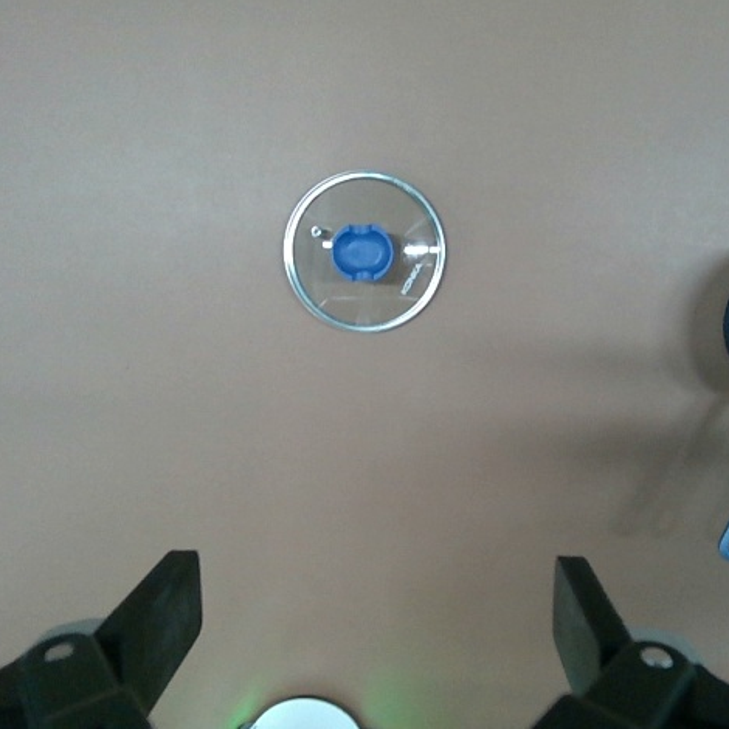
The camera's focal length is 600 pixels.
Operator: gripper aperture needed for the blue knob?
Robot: To grasp the blue knob, the gripper must open about 60 millimetres.
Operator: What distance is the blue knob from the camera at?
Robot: The distance from the camera to the blue knob is 593 millimetres.
